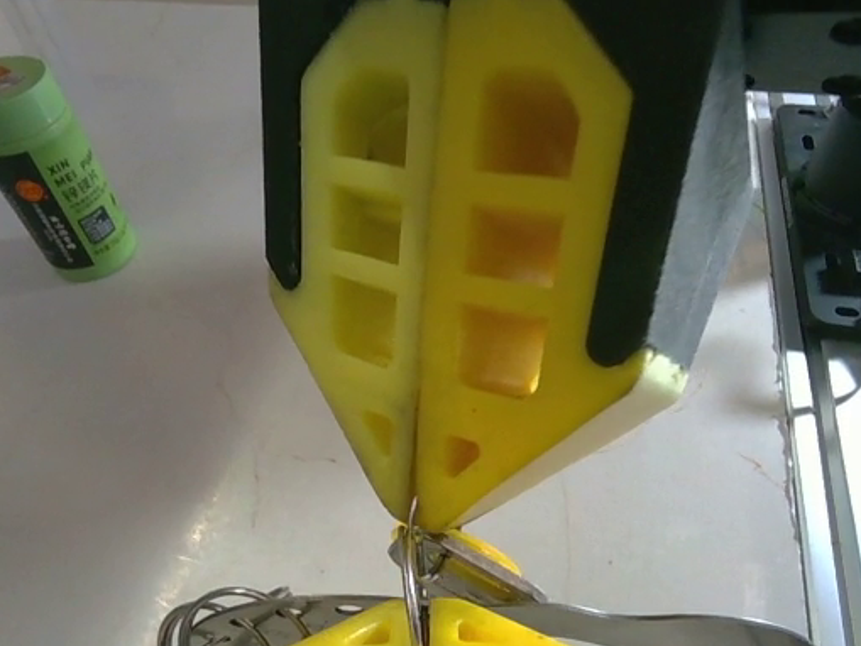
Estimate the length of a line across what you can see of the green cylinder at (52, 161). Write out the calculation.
Real size ≈ 5.0 cm
Edge pixels: (4, 193), (87, 139)
Apparent size = sqrt((87 - 4)^2 + (193 - 139)^2) = 99 px
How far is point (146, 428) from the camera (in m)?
0.31
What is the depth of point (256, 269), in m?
0.38
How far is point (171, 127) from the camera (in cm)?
47.5
